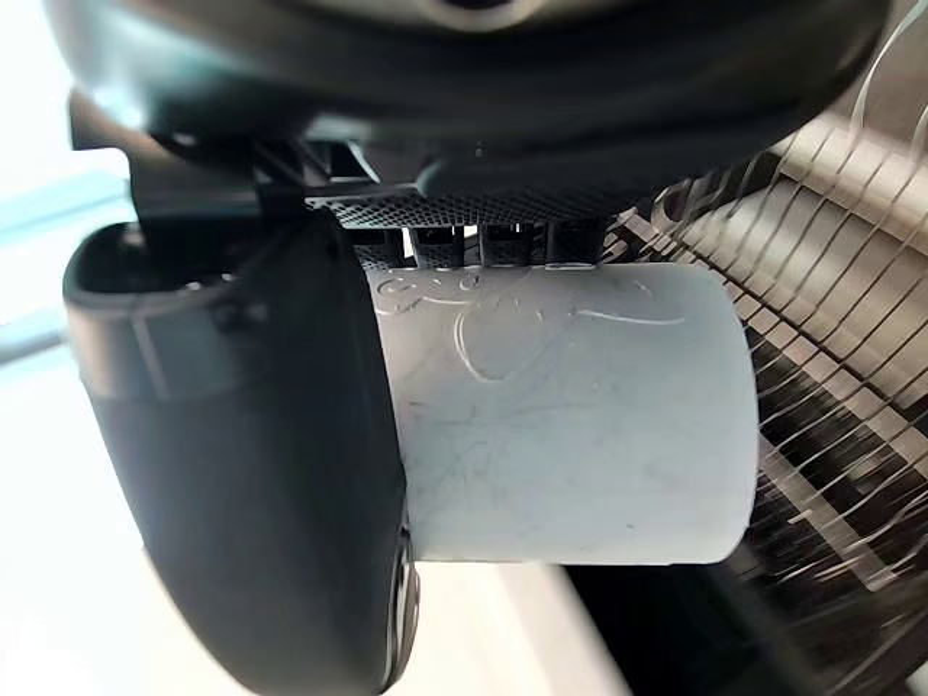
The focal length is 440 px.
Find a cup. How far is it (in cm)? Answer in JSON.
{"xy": [566, 421], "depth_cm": 7.6}
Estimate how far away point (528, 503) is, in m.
0.075
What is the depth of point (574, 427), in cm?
7.6
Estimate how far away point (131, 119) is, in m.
0.044
